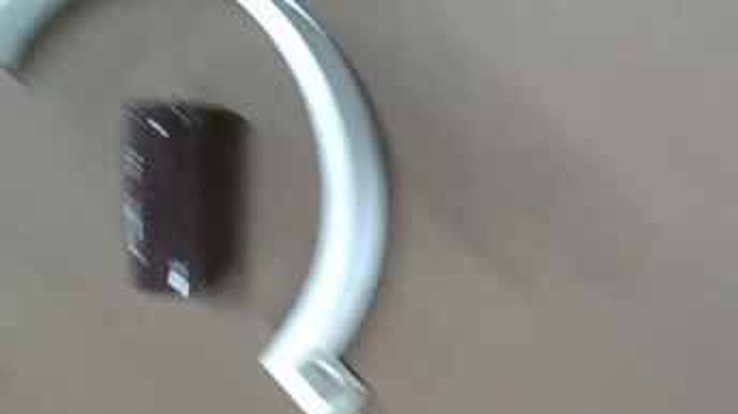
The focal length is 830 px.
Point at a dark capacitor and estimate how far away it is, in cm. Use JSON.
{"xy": [181, 196], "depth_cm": 26.5}
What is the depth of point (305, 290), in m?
0.286
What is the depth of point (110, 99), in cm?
29.0
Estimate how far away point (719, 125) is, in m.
0.240
